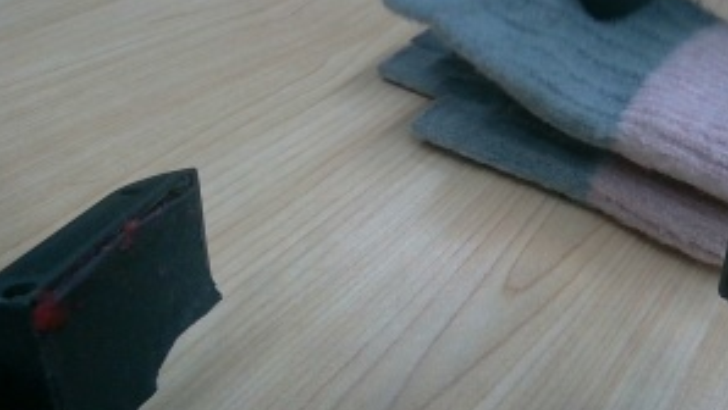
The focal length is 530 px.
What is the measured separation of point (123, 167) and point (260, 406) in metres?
0.107

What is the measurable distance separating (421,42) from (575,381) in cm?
15.7

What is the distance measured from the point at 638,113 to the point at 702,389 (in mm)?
75

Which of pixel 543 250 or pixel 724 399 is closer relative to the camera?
pixel 724 399

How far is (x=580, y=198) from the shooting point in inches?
6.44

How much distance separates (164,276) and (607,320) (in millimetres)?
111

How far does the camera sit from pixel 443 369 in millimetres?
132

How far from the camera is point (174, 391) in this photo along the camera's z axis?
134mm

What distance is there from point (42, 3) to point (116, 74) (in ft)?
0.326

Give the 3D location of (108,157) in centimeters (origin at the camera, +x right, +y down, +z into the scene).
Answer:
(-9.1, -1.7, 19.8)

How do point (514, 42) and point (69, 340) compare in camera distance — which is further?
point (514, 42)

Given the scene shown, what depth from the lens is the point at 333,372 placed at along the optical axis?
134 mm

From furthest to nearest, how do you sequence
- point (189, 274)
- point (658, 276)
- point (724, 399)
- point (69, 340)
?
1. point (658, 276)
2. point (724, 399)
3. point (189, 274)
4. point (69, 340)

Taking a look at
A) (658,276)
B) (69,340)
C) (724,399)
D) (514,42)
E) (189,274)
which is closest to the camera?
(69,340)

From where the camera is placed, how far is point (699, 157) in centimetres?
13.7

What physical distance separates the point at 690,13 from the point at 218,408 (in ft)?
0.609

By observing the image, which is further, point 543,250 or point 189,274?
point 543,250

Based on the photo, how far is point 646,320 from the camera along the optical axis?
13.6cm

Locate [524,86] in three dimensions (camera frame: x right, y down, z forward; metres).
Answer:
(0.050, -0.037, 0.161)

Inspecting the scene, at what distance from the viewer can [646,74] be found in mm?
153

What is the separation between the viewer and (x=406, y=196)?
175 millimetres

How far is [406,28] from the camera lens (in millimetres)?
256

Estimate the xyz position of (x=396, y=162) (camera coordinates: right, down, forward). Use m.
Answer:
(0.012, -0.015, 0.187)
